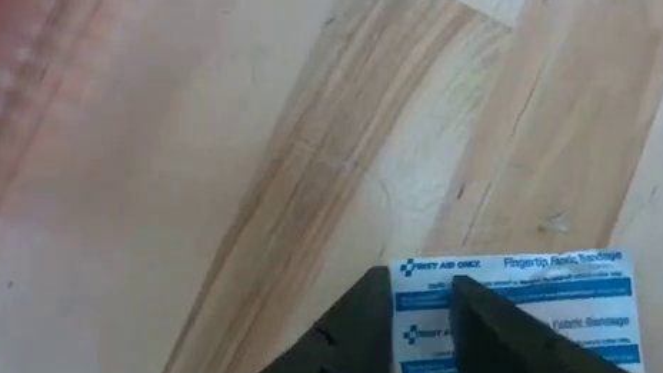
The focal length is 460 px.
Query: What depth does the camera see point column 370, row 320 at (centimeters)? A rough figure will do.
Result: About 8 centimeters
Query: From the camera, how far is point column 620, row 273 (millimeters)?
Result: About 87 millimeters
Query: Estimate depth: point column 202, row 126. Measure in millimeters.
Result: About 95 millimeters
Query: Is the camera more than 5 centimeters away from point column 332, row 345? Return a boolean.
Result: True
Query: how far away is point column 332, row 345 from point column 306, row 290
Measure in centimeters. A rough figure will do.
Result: About 2 centimeters
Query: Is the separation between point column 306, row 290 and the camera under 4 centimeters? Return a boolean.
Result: False
